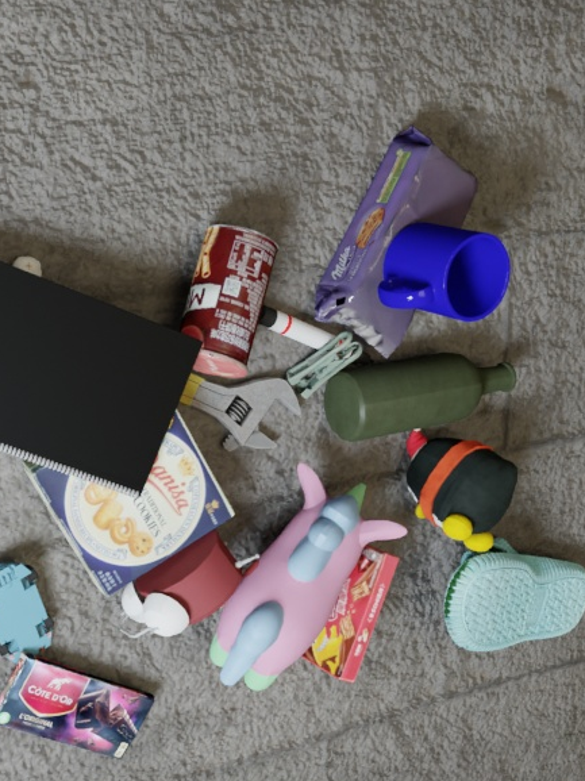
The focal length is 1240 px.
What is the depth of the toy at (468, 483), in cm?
126.8
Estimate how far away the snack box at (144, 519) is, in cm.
112.8
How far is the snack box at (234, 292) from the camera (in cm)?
111.2
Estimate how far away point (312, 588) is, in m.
1.109
